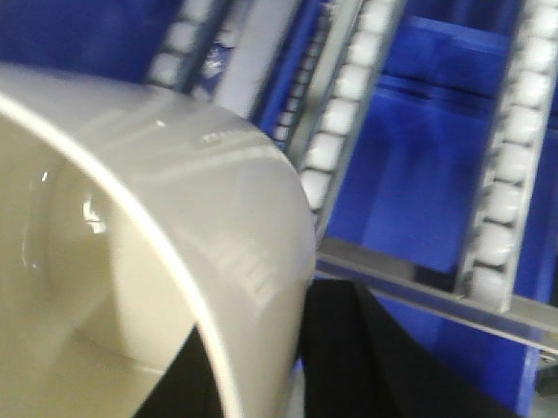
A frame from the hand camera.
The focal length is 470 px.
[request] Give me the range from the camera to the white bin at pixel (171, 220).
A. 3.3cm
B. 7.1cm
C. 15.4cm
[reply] B.
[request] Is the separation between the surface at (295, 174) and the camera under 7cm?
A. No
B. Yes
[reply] A.
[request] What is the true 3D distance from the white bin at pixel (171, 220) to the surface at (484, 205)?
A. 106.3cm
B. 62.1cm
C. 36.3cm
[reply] C.
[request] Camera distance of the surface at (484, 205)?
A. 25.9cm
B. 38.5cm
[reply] B.
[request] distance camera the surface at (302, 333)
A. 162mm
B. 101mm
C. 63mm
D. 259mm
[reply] B.
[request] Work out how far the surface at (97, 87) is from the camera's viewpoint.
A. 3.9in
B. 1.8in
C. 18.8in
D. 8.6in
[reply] A.
